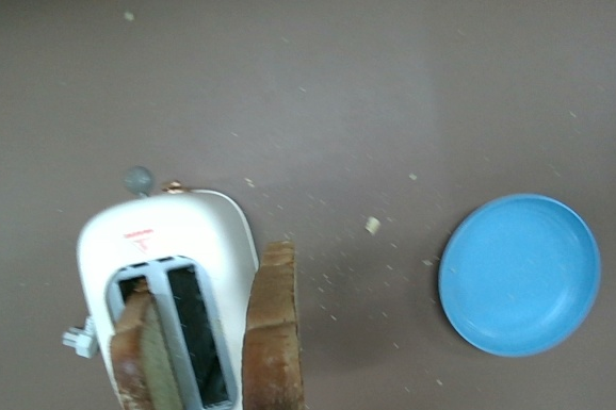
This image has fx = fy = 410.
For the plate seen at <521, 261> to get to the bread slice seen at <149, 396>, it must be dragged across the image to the left.
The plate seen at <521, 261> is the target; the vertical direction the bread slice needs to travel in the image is up.
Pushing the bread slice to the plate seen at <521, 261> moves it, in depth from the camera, farther
